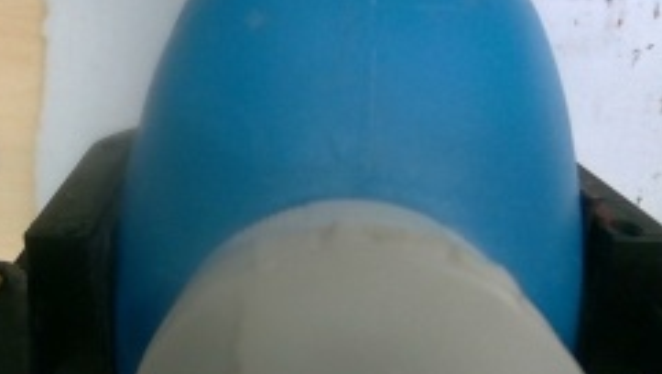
The picture puts the point at 86,273 at a depth of 6.9 centimeters.
Going straight from the point at 545,12 to the point at 138,94 covers 27.8 centimeters.
As the crow flies, the point at 611,125 to the point at 89,372 is 41.5 centimeters.
The depth of the point at 138,94 is 39.8 centimeters.
